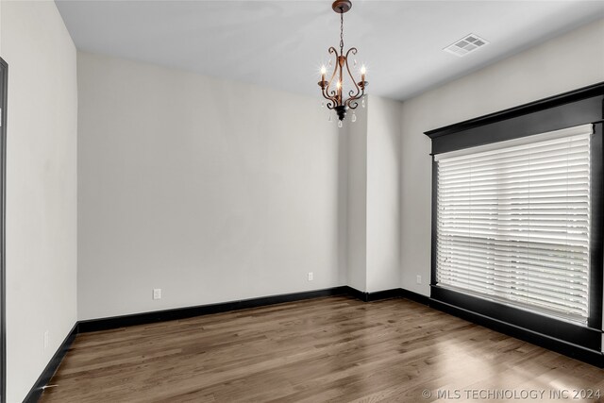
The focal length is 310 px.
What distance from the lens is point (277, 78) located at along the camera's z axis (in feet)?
13.2

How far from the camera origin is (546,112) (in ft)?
10.2

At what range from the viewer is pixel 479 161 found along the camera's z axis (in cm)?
375

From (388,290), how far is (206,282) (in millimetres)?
2650

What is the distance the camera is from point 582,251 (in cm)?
285

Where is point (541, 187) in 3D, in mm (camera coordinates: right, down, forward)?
(2387, -141, 3139)

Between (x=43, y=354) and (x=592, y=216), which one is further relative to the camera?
(x=592, y=216)

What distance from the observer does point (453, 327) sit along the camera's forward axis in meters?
3.56

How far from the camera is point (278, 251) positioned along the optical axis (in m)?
4.39

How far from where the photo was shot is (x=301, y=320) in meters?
3.75

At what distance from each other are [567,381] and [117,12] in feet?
15.5

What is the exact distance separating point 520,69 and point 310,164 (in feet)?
8.87

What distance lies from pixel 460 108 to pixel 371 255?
2.29 metres

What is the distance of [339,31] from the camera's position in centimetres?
292

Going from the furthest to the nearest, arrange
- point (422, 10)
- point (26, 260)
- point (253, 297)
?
point (253, 297) > point (422, 10) > point (26, 260)

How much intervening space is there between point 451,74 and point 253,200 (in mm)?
2955

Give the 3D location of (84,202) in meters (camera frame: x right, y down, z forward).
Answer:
(-2.29, 0.01, 3.32)

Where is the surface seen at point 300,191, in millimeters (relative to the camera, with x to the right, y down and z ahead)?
(-21, -151, 4582)

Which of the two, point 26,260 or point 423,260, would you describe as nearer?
point 26,260

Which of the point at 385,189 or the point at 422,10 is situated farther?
the point at 385,189

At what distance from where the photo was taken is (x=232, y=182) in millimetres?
4074

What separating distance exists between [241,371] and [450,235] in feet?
9.95

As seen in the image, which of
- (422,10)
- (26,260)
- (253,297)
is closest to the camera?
(26,260)
